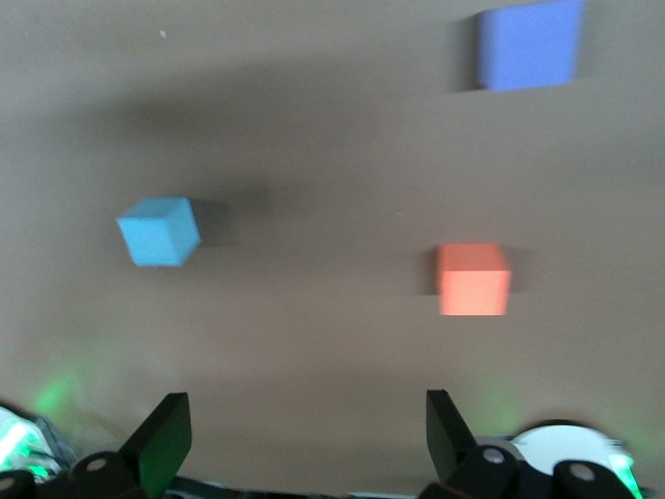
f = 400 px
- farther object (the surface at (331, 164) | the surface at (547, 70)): surface at (331, 164)
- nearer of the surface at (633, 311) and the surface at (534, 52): surface at (534, 52)
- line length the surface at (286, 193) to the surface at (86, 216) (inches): 11.1
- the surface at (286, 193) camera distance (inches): 18.7
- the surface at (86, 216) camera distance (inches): 21.0
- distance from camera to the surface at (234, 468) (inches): 31.9
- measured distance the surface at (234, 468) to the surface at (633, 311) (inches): 29.6
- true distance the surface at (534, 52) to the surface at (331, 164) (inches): 8.6
